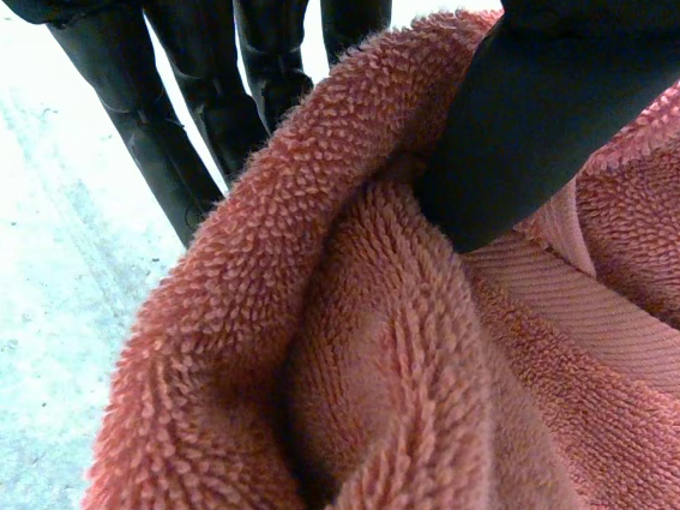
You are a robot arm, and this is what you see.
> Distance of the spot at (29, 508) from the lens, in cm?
56.5 centimetres
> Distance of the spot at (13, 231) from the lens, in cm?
62.5 centimetres
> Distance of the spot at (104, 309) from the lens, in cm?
65.9 centimetres
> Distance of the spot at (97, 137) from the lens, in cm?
71.1 centimetres
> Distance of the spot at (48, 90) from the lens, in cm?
69.1 centimetres
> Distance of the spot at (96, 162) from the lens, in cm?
70.1 centimetres
